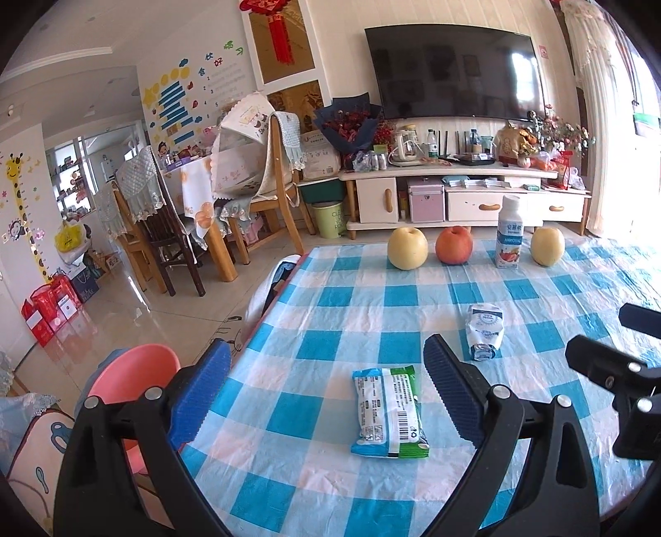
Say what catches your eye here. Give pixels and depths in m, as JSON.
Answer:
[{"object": "pink bin", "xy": [132, 384], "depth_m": 0.311}, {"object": "yellow apple", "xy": [407, 248], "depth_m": 0.435}, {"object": "blue checked tablecloth", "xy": [331, 306], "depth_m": 0.419}, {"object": "red apple", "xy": [453, 244], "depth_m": 0.426}, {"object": "yogurt bottle", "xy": [510, 234], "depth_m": 0.366}]

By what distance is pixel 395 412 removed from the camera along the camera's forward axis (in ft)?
0.696

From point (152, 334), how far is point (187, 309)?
0.924 feet

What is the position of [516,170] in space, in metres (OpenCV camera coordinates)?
(1.143, -0.597, 1.125)

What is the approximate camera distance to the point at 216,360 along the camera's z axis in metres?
0.094

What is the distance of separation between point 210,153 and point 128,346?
128.7 centimetres

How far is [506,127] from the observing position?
120.8 cm

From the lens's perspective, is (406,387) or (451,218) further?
(451,218)

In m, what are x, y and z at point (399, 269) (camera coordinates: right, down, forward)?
(0.140, 0.000, 0.477)

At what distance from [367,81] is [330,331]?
5.576 feet

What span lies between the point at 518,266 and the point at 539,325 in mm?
166

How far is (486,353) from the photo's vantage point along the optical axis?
0.251 metres

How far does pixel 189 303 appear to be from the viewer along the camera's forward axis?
1406 millimetres

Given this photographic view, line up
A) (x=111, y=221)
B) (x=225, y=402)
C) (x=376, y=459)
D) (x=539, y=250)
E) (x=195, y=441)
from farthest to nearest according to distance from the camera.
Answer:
(x=111, y=221) > (x=539, y=250) > (x=225, y=402) > (x=195, y=441) > (x=376, y=459)

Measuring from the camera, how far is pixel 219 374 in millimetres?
95

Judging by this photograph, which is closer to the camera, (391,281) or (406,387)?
(406,387)

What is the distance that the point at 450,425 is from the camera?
0.203 meters

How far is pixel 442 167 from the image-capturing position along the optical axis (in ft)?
4.280
